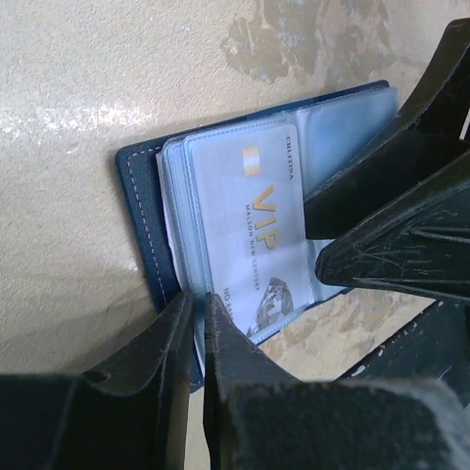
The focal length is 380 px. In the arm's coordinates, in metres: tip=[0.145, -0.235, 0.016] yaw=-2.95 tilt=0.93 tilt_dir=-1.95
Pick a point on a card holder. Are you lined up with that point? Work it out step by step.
Card holder: at (340, 127)
Spot straight below the gripper: (197, 301)
Offset right in the image: about 0.076 m
Offset up in the image: about 0.073 m
Image right, in the arm's axes = (cos(yaw), sin(yaw)) = (cos(-2.95), sin(-2.95)) = (-0.982, -0.190)
Image up, in the arm's axes = (-sin(yaw), cos(yaw)) = (0.190, -0.982)
Move = offset right * image right + offset up * image up = 0.076 * (-0.982, -0.190) + 0.073 * (0.190, -0.982) = (-0.061, -0.086) m
New position = tip + move = (0.145, -0.235) + (-0.061, -0.086) = (0.084, -0.321) m
Distance to move = sqrt((-0.061)^2 + (-0.086)^2) = 0.105 m
Lined up (within 0.02 m)? 0.105 >= 0.02, so no
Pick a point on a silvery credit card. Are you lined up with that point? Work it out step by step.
Silvery credit card: at (246, 170)
Spot straight below the gripper: (197, 301)
Offset right in the image: about 0.018 m
Offset up in the image: about 0.051 m
Image right, in the arm's axes = (cos(yaw), sin(yaw)) = (cos(-2.95), sin(-2.95)) = (-0.982, -0.190)
Image up, in the arm's axes = (-sin(yaw), cos(yaw)) = (0.190, -0.982)
Move = offset right * image right + offset up * image up = 0.018 * (-0.982, -0.190) + 0.051 * (0.190, -0.982) = (-0.008, -0.054) m
New position = tip + move = (0.145, -0.235) + (-0.008, -0.054) = (0.137, -0.289) m
Distance to move = sqrt((-0.008)^2 + (-0.054)^2) = 0.055 m
Lined up (within 0.02 m)? 0.055 >= 0.02, so no
